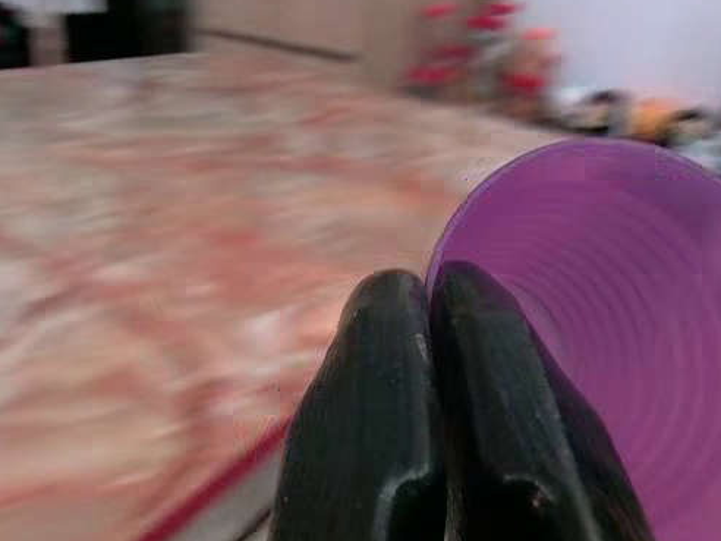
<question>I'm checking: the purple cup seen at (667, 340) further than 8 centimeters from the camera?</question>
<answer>yep</answer>
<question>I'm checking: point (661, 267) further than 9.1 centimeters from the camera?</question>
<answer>yep</answer>
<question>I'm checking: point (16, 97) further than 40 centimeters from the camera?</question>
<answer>yep</answer>
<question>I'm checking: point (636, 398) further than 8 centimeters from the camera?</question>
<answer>yep</answer>
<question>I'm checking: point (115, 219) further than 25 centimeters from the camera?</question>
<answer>yep</answer>
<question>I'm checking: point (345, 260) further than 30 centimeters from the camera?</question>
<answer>yep</answer>
